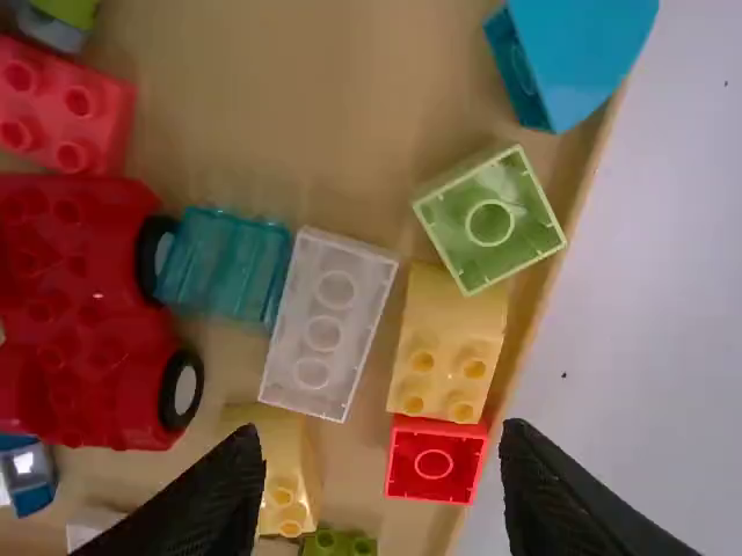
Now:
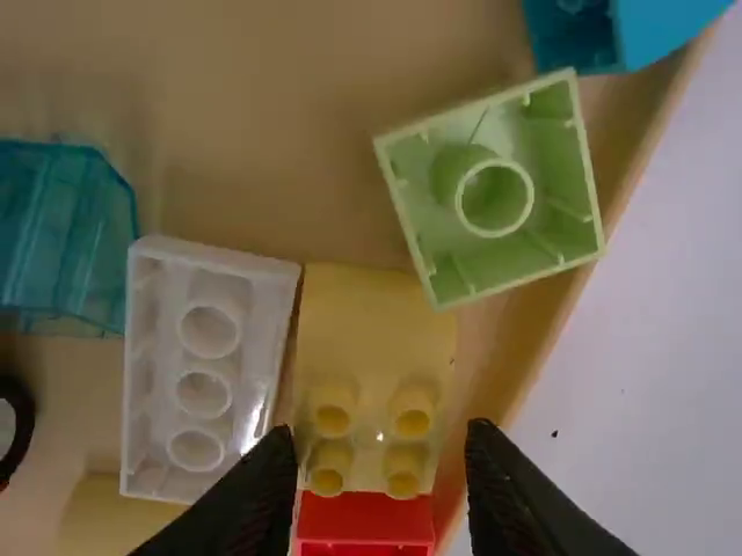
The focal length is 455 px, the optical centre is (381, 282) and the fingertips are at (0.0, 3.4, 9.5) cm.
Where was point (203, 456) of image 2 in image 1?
[316, 379]
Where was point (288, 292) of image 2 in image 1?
[390, 270]
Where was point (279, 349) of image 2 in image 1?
[382, 306]
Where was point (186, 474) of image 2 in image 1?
[301, 391]
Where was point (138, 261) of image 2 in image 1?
[299, 241]
